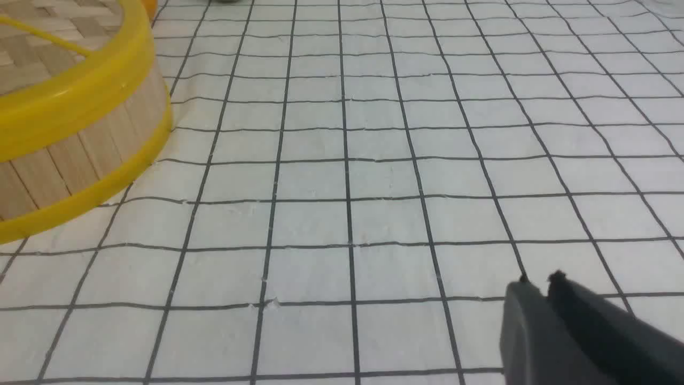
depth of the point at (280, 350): 9.2 in
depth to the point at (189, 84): 16.6 in
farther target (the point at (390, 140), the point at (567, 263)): The point at (390, 140)
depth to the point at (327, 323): 9.6 in
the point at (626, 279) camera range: 10.4 in
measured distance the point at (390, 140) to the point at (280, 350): 7.3 in
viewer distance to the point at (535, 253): 10.9 in
